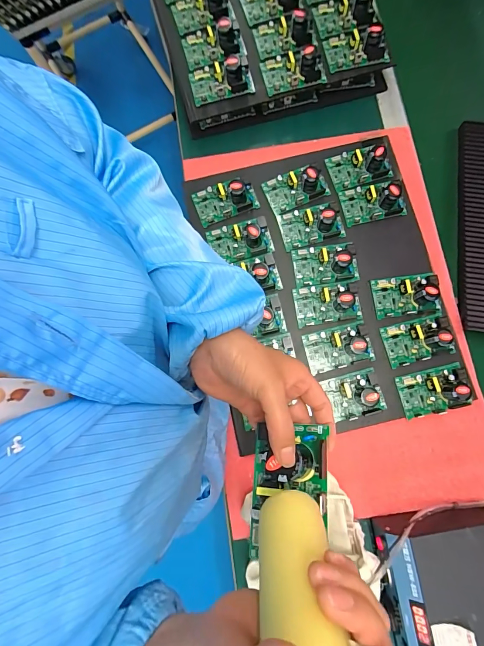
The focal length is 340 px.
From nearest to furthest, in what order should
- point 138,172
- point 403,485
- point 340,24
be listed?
point 138,172
point 403,485
point 340,24

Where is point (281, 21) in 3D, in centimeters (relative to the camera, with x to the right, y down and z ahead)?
(7.5, -54.7, 59.9)

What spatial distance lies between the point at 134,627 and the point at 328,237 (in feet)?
1.803

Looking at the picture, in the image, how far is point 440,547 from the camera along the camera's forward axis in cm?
42.8

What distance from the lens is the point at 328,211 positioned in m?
0.552

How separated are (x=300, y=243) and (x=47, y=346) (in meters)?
0.487

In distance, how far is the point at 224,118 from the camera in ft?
2.130

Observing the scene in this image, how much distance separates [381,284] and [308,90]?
38.6cm

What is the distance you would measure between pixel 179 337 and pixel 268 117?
22.55 inches

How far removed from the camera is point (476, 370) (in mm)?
562

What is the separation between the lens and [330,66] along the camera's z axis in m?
0.585

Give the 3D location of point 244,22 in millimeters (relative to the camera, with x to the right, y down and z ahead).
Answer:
(9, -570, 633)

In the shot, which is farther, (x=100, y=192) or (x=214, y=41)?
(x=214, y=41)

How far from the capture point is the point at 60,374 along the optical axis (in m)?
0.183

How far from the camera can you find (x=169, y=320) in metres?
0.275

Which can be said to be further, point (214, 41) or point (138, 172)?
point (214, 41)

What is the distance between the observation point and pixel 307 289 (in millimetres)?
578

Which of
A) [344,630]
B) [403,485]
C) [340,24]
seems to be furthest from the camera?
[340,24]

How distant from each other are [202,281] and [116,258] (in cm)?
7.0

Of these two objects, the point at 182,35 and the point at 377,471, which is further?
the point at 182,35

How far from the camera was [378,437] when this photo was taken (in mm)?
538

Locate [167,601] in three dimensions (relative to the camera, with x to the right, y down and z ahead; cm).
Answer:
(-5.5, 21.3, 27.0)
